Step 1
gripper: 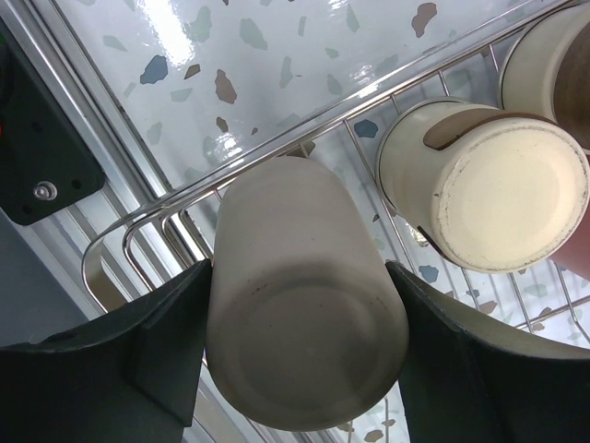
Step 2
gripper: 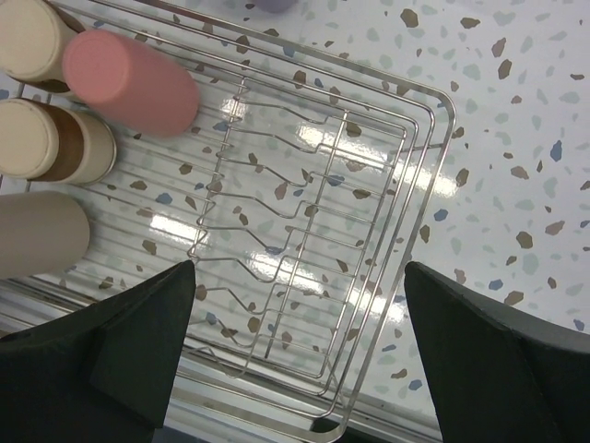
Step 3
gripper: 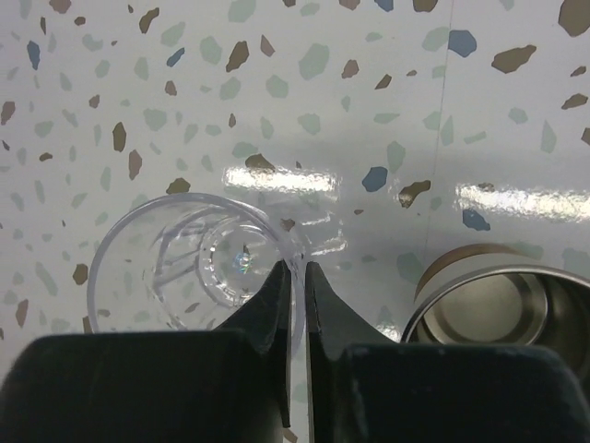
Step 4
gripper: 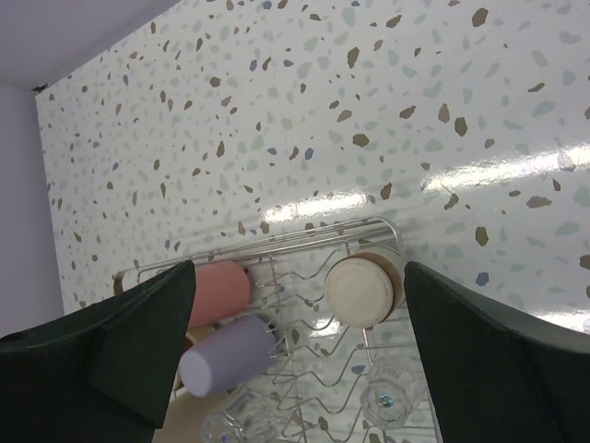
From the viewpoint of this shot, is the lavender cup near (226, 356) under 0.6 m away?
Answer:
Yes
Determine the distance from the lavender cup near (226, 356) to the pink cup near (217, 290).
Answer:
~0.08 m
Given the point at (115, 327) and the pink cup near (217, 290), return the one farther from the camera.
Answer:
The pink cup near (217, 290) is deeper.
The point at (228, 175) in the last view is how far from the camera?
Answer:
That's 0.54 m.
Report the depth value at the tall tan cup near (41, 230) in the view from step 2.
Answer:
Its depth is about 0.32 m.
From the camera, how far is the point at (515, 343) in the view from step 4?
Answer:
Somewhere near 0.07 m.
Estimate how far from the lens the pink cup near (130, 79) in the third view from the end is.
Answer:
That's 0.26 m.
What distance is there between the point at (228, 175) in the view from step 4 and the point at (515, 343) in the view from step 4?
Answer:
It comes to 0.50 m.
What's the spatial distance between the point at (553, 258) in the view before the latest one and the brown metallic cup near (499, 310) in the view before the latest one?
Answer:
Somewhere around 0.04 m.
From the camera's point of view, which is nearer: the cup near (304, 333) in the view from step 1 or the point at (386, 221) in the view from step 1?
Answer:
the cup near (304, 333) in the view from step 1
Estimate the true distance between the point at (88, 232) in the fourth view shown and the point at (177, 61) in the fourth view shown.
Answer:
About 0.38 m, straight-line.
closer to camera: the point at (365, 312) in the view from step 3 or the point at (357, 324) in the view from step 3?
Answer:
The nearer one is the point at (357, 324) in the view from step 3.
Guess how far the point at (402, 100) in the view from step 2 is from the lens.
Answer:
It's 0.35 m away.
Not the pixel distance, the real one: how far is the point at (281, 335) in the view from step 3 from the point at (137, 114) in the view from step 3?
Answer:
Roughly 0.23 m.
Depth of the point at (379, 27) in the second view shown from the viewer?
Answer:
Depth: 0.38 m.
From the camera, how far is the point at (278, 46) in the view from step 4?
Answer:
It's roughly 0.49 m from the lens.
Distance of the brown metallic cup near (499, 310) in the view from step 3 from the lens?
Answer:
About 0.19 m.
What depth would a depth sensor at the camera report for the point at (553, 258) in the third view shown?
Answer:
It's roughly 0.18 m from the lens.
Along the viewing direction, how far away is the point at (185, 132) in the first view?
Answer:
Close to 0.24 m.
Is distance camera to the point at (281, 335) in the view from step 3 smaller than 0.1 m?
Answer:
Yes
